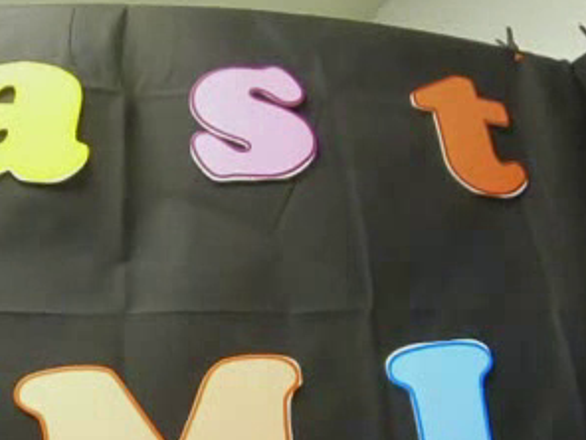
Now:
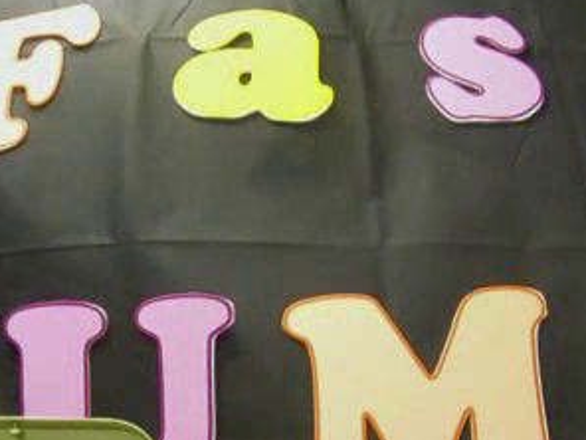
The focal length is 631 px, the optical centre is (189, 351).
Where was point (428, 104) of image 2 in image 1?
[190, 161]
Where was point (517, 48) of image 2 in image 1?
[294, 101]
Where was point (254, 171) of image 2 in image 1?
[0, 234]
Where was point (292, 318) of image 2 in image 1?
[24, 391]
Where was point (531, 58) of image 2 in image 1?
[308, 111]
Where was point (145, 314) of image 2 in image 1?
out of view
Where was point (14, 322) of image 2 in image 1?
out of view
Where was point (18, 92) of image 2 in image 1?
out of view
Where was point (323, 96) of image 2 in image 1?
[78, 155]
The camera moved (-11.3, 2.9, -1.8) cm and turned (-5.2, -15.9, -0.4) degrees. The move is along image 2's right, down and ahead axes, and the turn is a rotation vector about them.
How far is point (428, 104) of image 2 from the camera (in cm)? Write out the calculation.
Match in image 1: (190, 161)
Lens distortion: too large to triangulate
Depth ≈ 77.6 cm
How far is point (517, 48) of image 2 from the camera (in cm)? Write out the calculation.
Match in image 1: (294, 101)
Lens distortion: too large to triangulate
Depth ≈ 76.2 cm
